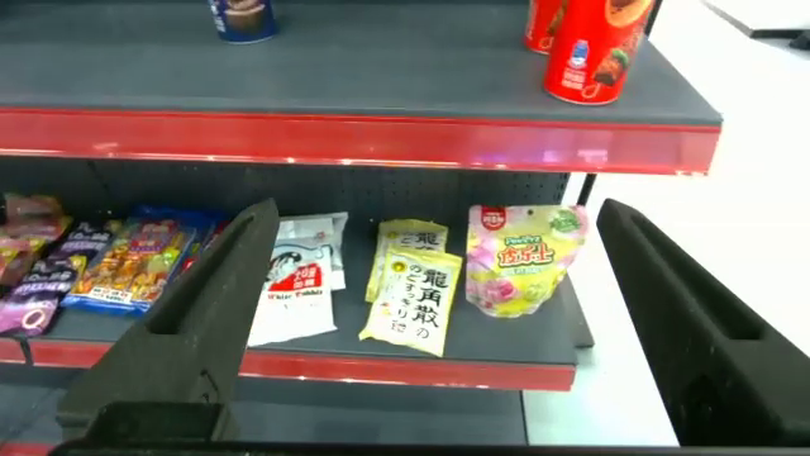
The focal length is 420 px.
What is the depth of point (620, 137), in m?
0.334
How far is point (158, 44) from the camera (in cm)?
46.6
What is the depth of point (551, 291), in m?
0.706
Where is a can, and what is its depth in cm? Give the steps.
Pixel: (600, 32)
Edge pixels: (557, 34), (633, 58)
Size in pixels = √((633 - 557)² + (58 - 34)²) = 80 px
Real size ≈ 6.1 cm
Depth = focal length × real size / size in pixels = 420 × 6.1 / 80 = 32.0 cm
